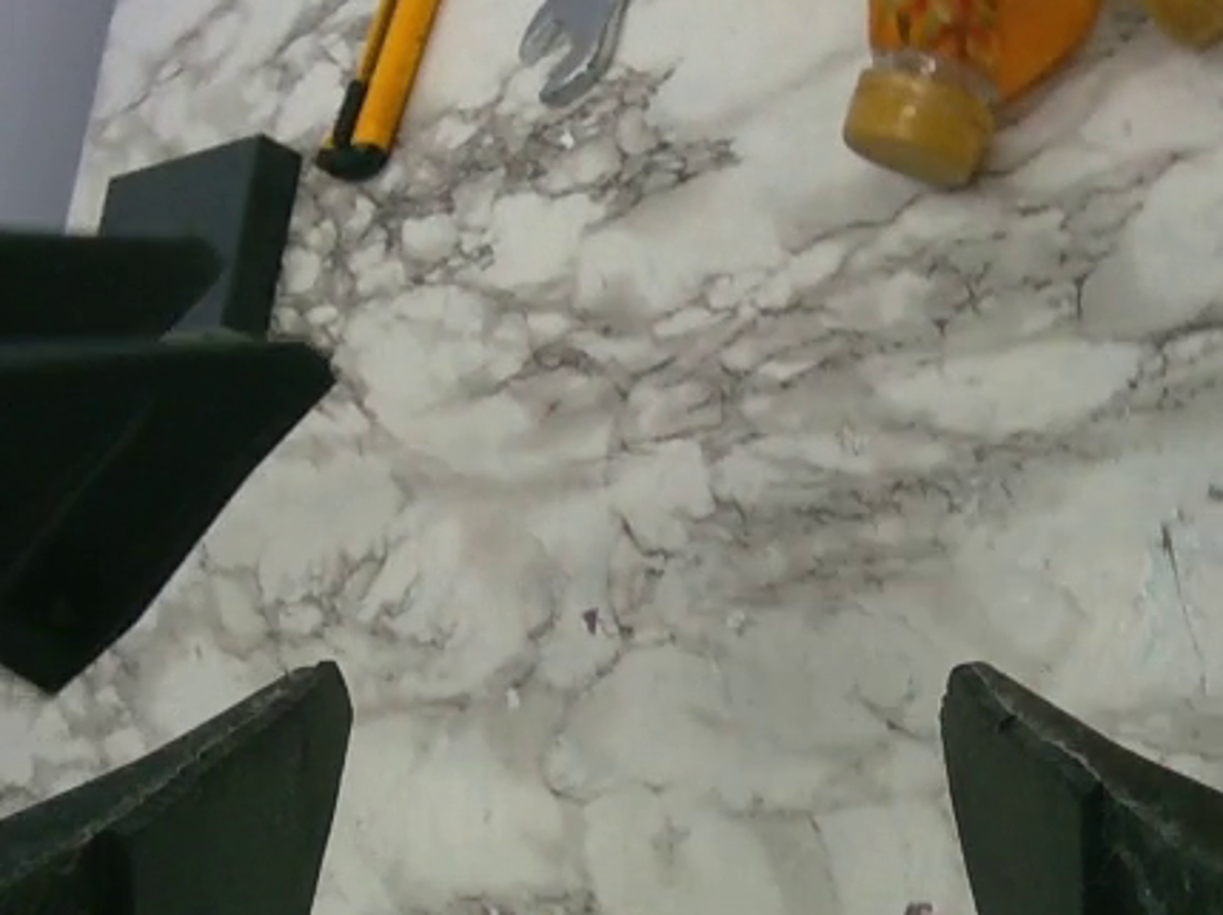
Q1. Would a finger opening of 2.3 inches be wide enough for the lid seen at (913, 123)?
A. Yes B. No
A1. A.

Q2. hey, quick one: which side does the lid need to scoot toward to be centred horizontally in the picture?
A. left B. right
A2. A.

